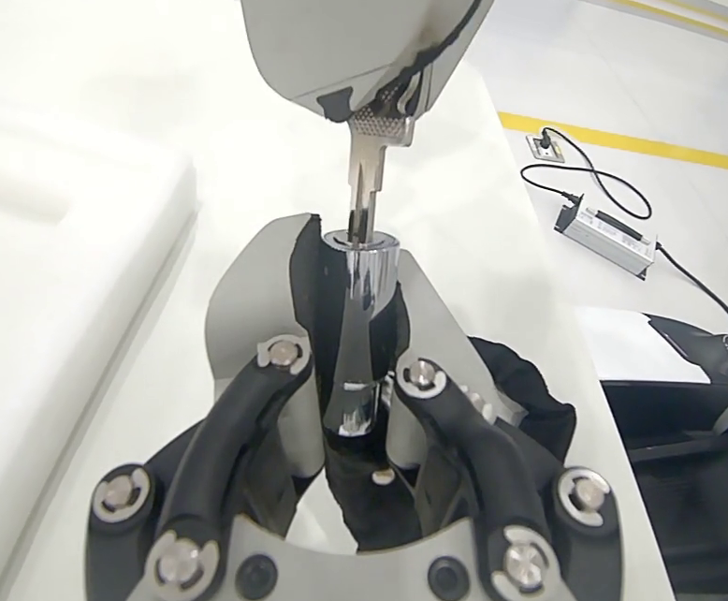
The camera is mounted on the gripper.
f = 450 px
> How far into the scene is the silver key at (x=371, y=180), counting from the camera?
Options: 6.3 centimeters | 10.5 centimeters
10.5 centimeters
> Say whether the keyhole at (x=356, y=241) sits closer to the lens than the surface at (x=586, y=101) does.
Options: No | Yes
Yes
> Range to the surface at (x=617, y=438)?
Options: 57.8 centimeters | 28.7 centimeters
28.7 centimeters
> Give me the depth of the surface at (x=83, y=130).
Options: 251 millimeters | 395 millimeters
251 millimeters
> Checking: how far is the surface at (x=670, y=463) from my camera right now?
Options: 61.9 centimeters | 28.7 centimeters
61.9 centimeters
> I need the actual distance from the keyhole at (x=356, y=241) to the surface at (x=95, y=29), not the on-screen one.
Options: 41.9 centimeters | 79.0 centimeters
41.9 centimeters
